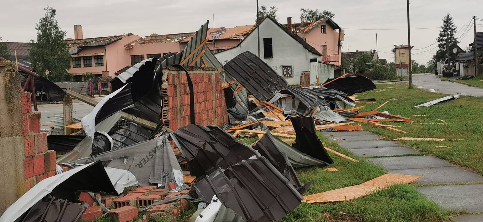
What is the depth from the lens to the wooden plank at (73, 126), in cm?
832.0
